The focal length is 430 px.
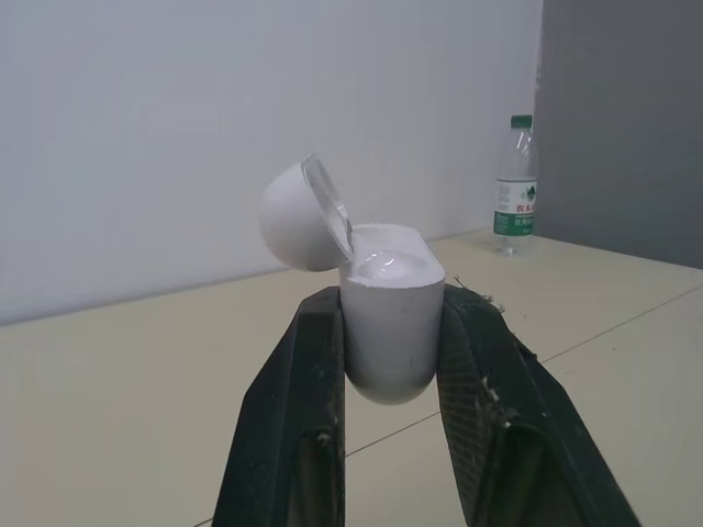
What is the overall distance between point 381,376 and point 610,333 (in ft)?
1.531

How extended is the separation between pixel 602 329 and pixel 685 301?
16.8 cm

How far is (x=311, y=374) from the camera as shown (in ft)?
0.219

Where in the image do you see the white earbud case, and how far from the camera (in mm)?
(387, 331), 79 mm

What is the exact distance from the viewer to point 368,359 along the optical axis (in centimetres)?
8.3

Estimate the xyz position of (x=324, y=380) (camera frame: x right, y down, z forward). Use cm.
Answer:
(-0.4, 1.8, 6.6)

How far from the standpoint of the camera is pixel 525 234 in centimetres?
74.1

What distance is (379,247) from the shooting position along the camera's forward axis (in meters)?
0.087

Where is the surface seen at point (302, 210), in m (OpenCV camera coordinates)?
(-0.009, -0.010, 0.077)

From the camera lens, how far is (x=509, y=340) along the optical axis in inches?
2.79

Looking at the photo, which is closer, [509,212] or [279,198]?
[279,198]

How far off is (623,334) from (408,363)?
470mm

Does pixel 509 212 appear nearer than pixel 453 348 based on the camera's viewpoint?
No

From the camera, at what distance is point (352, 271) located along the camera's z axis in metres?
0.082

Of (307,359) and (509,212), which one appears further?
(509,212)

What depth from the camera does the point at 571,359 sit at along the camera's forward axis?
0.406 metres

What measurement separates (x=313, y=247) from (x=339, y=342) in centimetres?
1.8

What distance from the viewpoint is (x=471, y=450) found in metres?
0.067
